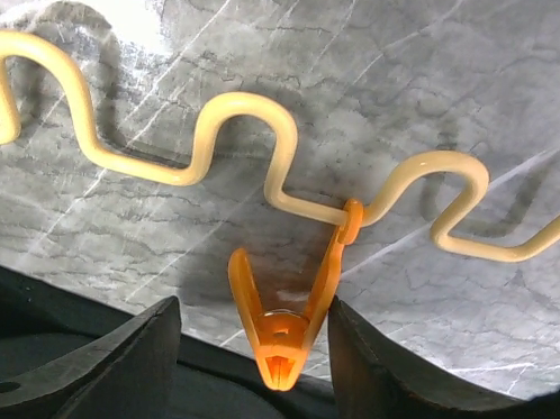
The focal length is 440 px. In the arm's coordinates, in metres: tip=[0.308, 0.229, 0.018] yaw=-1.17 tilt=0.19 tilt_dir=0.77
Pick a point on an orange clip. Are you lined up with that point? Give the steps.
Orange clip: pixel (282, 335)
Spot straight below the gripper: (251, 309)
Gap right in the image ≈ 0.011 m
Gap up in the image ≈ -0.003 m
Image right, in the arm's axes = (cos(yaw), sin(yaw)) = (cos(-1.17), sin(-1.17)) = (0.390, -0.921)
Image up, in the arm's axes = (-sin(yaw), cos(yaw)) = (0.921, 0.390)
Move = gap right × image right + gap up × image up = 0.011 × (0.390, -0.921) + (-0.003) × (0.921, 0.390) = (0.002, -0.011) m
Goal = tip + move = (0.308, 0.229) + (0.002, -0.011) = (0.310, 0.218) m
Distance to move = √(0.002² + (-0.011)²) = 0.011 m
Lined up (within 0.02 m)? 0.011 < 0.02, so yes
